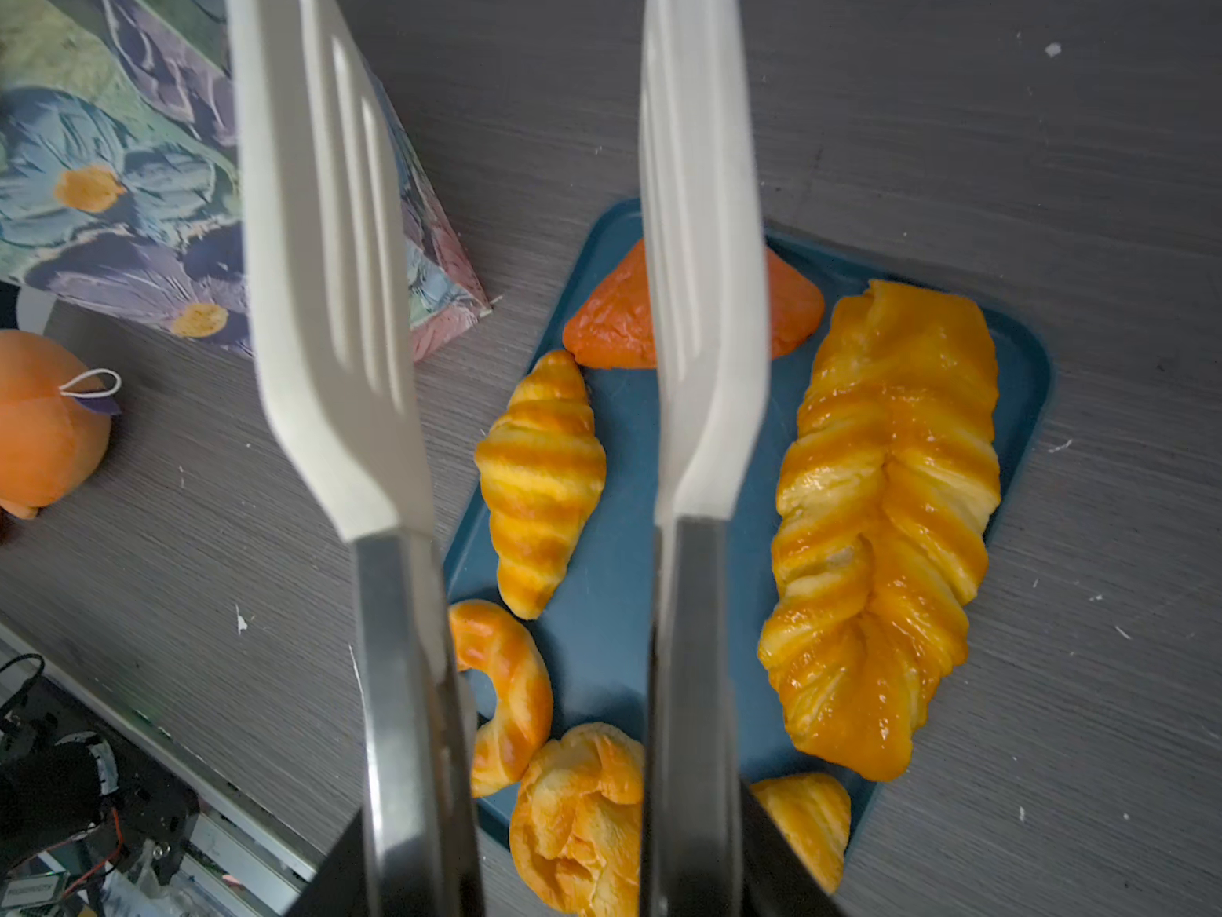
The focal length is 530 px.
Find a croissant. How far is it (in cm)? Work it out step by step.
Pixel: (887, 499)
Edges: (838, 763), (926, 290)
Size in pixels = √((926 - 838)² + (763 - 290)²) = 481 px
Physical size ≈ 22.0 cm
Distance from the camera = focal length · physical size / size in pixels = 530 · 22.0 / 481 = 24.2 cm
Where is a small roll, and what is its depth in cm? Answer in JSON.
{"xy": [494, 644], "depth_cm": 31.6}
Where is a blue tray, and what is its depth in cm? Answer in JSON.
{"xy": [589, 630], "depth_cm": 32.5}
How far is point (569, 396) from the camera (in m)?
0.319
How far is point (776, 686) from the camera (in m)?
0.277
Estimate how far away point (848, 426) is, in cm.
26.6
